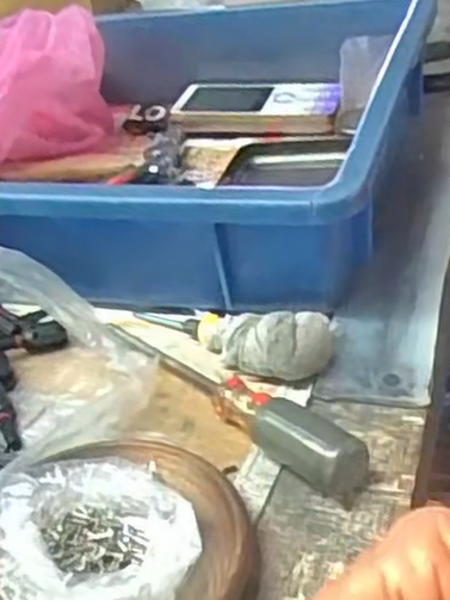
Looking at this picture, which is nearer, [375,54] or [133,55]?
[375,54]

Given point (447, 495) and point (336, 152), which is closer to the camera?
point (336, 152)

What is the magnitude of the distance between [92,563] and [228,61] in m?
0.439

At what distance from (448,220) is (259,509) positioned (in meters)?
0.231

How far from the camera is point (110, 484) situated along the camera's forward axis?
32.0 cm

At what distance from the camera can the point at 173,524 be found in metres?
0.304

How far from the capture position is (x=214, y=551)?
304mm

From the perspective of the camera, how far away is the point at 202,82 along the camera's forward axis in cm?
65.6

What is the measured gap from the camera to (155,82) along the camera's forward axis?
0.671m

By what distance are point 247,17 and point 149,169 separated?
0.151m

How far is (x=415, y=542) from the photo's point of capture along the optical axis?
226mm

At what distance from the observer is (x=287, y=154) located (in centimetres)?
56.2

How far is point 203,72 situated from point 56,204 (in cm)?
27.5

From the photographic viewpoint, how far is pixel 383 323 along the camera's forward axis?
1.334ft

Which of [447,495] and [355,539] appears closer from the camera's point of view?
[355,539]

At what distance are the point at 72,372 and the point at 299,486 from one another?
143mm

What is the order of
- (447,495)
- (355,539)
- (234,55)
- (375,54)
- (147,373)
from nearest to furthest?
(355,539)
(147,373)
(375,54)
(234,55)
(447,495)

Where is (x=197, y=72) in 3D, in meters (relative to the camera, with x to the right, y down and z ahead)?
(-0.021, -0.172, 0.655)

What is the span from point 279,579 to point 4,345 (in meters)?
0.206

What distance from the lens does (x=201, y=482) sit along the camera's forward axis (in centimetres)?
32.8

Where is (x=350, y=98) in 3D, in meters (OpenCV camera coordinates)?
(0.082, -0.131, 0.564)

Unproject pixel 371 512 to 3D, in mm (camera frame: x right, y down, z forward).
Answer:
(58, 83, 324)

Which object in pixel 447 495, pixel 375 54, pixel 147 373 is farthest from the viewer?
pixel 447 495
